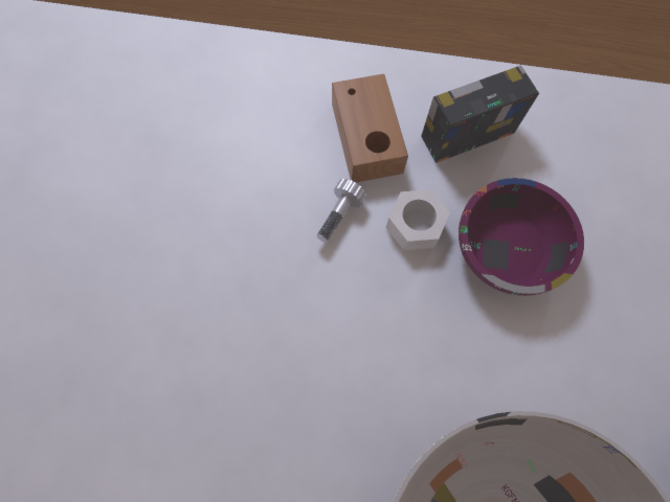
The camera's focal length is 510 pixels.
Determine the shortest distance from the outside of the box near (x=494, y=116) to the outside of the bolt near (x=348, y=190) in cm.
About 6.5 centimeters
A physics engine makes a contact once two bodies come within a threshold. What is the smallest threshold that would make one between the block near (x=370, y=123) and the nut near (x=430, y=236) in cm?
About 2.4 centimeters
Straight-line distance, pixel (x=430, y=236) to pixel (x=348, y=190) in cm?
About 6.8 centimeters
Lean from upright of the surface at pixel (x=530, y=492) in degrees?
About 52°
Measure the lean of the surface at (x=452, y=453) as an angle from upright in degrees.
About 35°
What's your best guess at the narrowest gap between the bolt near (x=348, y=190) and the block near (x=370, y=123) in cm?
About 0.9 centimeters
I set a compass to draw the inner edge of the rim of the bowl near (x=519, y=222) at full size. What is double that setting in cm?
About 7.5 centimeters
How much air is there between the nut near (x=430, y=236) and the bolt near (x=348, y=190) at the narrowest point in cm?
About 2.2 centimeters
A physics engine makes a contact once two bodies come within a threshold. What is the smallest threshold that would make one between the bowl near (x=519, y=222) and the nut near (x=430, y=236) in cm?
About 0.8 centimeters
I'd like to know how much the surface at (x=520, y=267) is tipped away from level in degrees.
About 0°
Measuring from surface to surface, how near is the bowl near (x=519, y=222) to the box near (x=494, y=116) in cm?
About 4.1 centimeters
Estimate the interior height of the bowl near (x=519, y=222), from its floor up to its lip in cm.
About 2.6 centimeters
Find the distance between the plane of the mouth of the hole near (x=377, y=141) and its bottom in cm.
About 2.2 centimeters
